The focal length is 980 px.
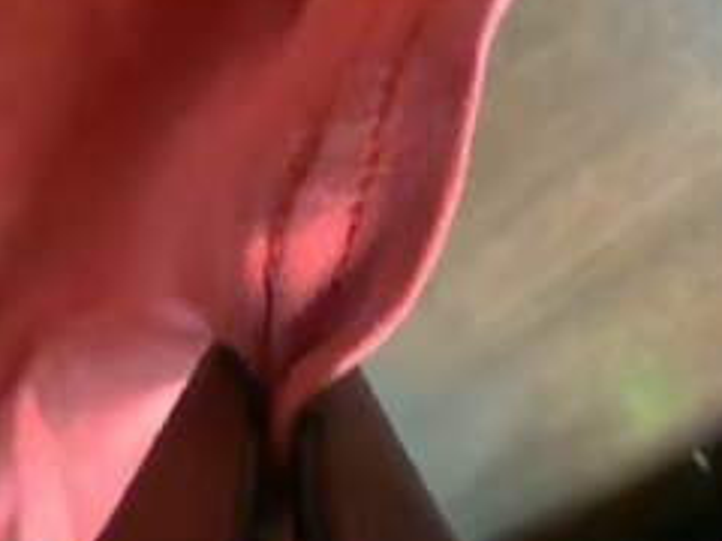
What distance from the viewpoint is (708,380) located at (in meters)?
0.24

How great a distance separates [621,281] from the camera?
229mm

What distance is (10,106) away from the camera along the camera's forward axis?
0.677 ft

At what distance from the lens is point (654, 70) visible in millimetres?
199

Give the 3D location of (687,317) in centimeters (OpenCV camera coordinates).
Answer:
(7.4, 1.0, 23.4)

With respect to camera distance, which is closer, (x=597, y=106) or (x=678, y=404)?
(x=597, y=106)

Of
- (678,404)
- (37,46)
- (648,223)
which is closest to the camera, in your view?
(37,46)

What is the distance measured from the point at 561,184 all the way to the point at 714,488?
0.326ft

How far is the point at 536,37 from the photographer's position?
7.72 inches

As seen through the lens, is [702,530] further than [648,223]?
Yes

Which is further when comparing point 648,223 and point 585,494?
point 585,494

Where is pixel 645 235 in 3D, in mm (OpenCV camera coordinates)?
(62, -8, 222)

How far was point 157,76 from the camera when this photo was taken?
19.7 cm

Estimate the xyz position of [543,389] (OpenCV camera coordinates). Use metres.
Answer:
(0.044, 0.028, 0.248)

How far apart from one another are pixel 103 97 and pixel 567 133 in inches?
3.88

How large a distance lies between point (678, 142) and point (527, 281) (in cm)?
4.6

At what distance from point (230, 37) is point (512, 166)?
67 mm

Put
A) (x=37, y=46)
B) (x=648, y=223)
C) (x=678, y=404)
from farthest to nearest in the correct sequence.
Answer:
(x=678, y=404) → (x=648, y=223) → (x=37, y=46)

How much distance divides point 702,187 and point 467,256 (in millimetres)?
52

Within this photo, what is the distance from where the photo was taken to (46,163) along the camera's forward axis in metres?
0.21

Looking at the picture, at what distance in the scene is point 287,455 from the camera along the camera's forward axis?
8.2cm

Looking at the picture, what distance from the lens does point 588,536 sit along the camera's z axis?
276 mm

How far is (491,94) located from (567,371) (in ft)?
0.25
